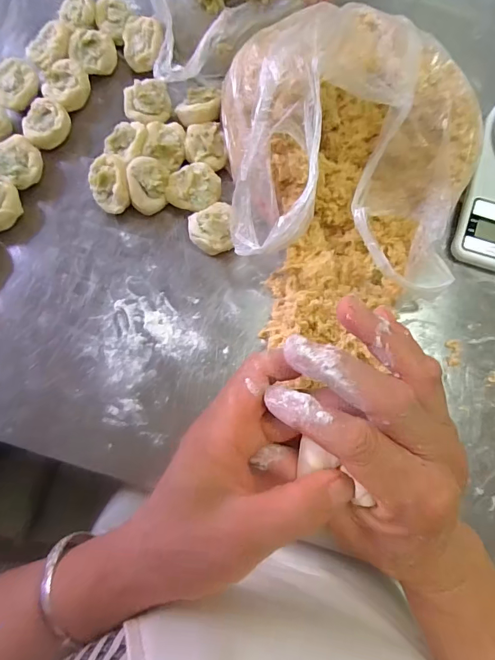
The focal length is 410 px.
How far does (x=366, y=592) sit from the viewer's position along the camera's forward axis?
30.7cm

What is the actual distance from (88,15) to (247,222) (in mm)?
307

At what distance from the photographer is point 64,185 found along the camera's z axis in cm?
42.0

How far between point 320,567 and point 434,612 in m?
0.120

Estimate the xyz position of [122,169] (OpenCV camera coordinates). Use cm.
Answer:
(-12.0, -15.5, 39.4)

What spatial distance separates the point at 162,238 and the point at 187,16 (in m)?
0.221

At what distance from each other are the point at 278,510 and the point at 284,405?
50 millimetres

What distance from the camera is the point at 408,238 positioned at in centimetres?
38.6

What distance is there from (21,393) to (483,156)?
509 millimetres

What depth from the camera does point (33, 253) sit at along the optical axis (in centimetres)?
40.4

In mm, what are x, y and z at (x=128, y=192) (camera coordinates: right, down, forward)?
(-116, -134, 398)

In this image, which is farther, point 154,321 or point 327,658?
point 154,321

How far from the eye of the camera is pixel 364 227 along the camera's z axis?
34.9 centimetres

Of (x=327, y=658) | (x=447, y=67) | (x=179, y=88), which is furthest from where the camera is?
(x=179, y=88)

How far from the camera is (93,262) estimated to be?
405mm

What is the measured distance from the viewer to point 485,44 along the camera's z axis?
0.485 meters

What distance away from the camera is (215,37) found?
0.384 metres

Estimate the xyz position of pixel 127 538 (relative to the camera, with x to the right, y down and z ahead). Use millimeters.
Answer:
(-63, 109, 214)

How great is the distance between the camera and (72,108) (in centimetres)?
42.4

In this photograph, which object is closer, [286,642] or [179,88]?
[286,642]

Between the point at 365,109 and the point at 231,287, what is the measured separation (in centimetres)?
20.7

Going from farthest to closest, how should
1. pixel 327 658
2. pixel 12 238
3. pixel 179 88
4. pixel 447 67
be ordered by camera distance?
pixel 179 88
pixel 12 238
pixel 447 67
pixel 327 658

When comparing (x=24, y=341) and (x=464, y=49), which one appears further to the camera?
(x=464, y=49)
